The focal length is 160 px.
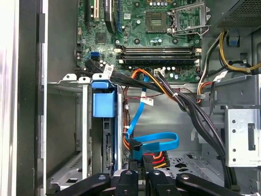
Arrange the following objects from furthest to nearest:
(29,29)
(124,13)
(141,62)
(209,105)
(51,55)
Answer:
(124,13) → (141,62) → (209,105) → (51,55) → (29,29)

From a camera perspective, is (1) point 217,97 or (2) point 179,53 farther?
(2) point 179,53

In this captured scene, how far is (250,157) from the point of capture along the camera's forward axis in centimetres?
16.7

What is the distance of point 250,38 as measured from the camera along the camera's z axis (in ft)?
1.066

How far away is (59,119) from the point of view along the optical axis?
248 millimetres

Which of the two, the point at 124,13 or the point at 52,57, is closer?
the point at 52,57

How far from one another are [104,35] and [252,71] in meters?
0.302

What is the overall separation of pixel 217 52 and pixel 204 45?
0.030m

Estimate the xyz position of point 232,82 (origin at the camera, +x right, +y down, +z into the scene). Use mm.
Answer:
(133, -23, 208)

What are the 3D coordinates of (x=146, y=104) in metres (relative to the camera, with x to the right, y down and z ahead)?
(0.034, 0.010, 0.334)

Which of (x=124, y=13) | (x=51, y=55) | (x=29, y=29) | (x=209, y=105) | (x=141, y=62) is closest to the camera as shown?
(x=29, y=29)

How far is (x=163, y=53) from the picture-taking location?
0.307 m

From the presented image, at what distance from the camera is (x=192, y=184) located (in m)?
0.099

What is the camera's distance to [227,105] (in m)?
0.225

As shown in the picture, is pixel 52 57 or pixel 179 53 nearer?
pixel 52 57

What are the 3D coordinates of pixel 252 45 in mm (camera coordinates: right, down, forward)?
(249, -109, 325)

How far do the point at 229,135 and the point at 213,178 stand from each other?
0.086 m

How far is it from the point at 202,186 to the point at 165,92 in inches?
6.98

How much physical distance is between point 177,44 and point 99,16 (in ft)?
0.543

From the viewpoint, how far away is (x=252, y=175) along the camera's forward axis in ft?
0.585

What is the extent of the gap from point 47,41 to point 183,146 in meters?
0.299

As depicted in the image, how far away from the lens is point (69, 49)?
282 mm

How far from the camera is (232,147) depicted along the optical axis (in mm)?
168
